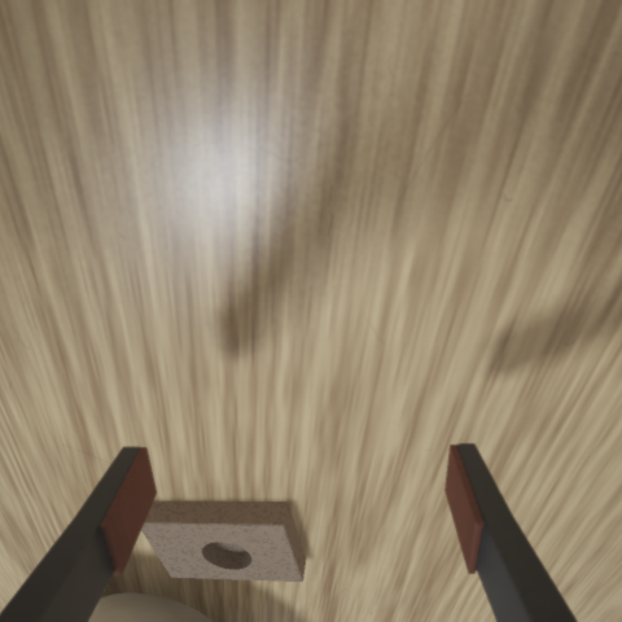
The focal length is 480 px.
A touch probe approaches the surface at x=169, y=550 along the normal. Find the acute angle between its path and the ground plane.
90°
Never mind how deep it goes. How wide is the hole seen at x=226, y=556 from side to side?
24 millimeters
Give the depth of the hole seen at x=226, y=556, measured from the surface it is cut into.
9 millimeters
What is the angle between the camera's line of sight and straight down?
36°
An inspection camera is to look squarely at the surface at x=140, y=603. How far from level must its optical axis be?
50°
